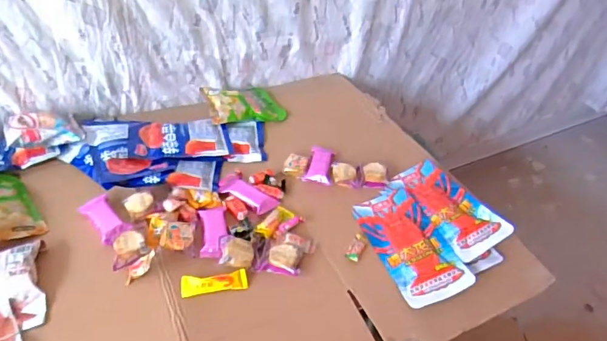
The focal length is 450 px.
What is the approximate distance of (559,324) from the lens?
1.071 m

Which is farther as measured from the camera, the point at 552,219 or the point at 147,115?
the point at 552,219

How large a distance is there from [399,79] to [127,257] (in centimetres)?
81.2

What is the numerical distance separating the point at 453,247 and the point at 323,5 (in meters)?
0.563

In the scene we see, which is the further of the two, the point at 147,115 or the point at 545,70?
the point at 545,70

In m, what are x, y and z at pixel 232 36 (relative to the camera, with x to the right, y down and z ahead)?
(-0.139, -0.263, 0.879)

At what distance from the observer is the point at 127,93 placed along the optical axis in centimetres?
85.1

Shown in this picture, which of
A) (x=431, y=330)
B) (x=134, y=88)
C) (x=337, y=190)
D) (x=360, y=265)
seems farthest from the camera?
(x=134, y=88)

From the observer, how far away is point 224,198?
2.364 feet

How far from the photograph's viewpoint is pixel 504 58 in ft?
4.145

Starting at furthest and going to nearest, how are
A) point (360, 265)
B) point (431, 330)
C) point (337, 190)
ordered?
point (337, 190) → point (360, 265) → point (431, 330)

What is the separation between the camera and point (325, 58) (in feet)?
3.308

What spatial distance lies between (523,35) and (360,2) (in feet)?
1.861

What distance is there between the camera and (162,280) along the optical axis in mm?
590

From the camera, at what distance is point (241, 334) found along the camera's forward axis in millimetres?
553

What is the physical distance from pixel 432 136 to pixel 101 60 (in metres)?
0.939

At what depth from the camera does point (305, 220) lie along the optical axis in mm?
704

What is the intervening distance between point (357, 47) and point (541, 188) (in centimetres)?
84.3

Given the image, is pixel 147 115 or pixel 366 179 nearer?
pixel 366 179

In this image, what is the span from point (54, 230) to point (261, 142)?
37.1 centimetres

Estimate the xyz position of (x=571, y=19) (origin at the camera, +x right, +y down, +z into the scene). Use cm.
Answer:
(77.7, -43.7, 129.6)

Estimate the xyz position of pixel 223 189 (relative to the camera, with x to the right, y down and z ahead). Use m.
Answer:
(-0.130, 0.030, 0.728)

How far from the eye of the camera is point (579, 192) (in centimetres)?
138.7
